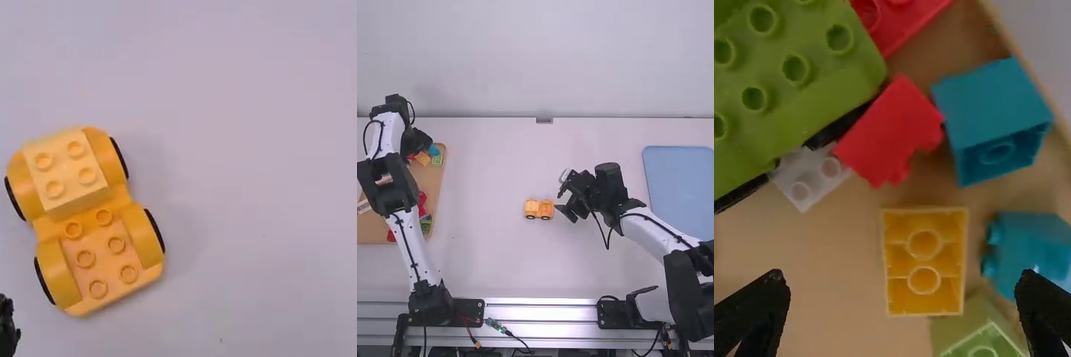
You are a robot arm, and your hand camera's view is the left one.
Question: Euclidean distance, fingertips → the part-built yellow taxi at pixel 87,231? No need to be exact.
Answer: 4 in.

